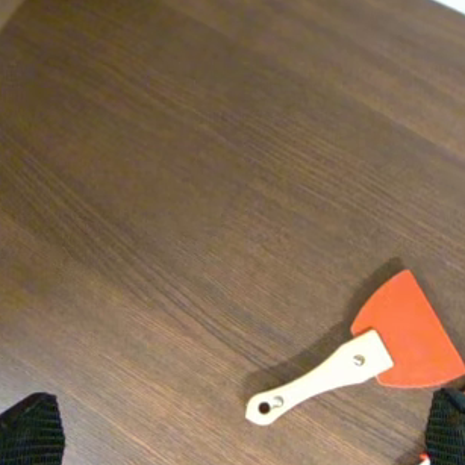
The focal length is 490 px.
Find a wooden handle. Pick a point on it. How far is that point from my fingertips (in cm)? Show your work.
Where the fingertips would meet: at (244, 418), depth ≈ 9.5 cm
Wooden handle: at (359, 361), depth ≈ 41.9 cm
Ahead = object depth − fingertip depth = 41.9 − 9.5 = 32.4 cm
Right of the fingertips ≈ 9.5 cm
Down from the fingertips ≈ 6.6 cm
Total distance = √(ahead² + right² + down²) = √(32.4² + 9.5² + 6.6²) = 34.4 cm
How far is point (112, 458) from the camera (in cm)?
41.6
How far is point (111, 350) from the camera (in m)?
0.438
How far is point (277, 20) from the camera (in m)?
0.517
